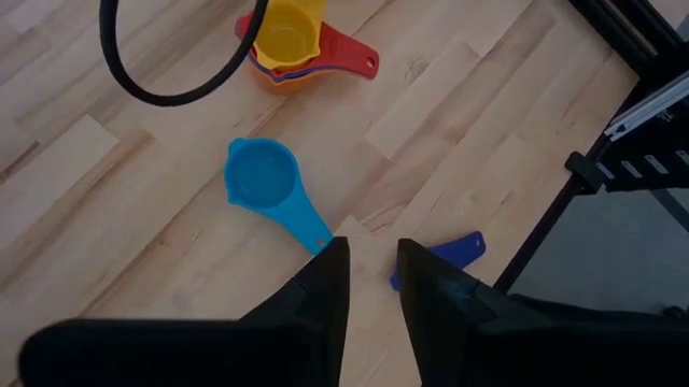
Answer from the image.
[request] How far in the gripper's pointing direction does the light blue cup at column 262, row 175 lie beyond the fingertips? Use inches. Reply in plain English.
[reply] The gripper's remaining advance to be level with the light blue cup at column 262, row 175 is 9.9 in.
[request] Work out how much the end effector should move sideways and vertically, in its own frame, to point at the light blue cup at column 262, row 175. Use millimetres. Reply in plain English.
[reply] To line the gripper up with the light blue cup at column 262, row 175 in its own frame, it should move 99 mm left and 48 mm down.
